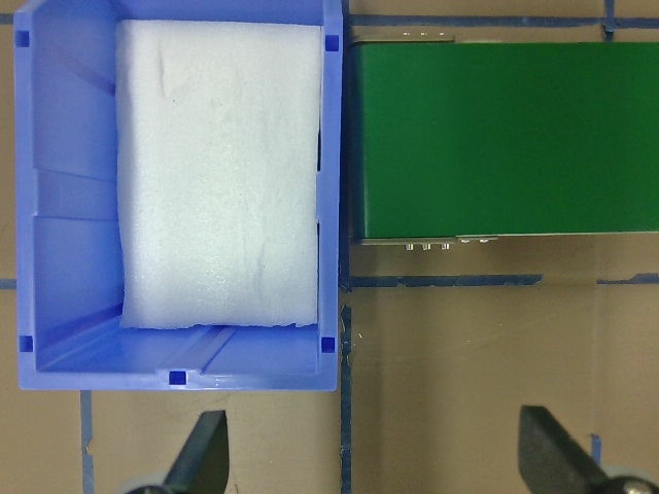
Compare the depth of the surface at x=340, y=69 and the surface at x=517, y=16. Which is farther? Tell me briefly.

The surface at x=517, y=16, I'd say.

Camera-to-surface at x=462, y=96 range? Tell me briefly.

Approximately 367 mm.

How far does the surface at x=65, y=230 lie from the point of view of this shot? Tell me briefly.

I'd estimate 333 mm.

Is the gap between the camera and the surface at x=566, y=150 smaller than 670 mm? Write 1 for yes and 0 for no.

1

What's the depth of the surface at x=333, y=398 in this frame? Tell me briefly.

Looks like 445 mm.

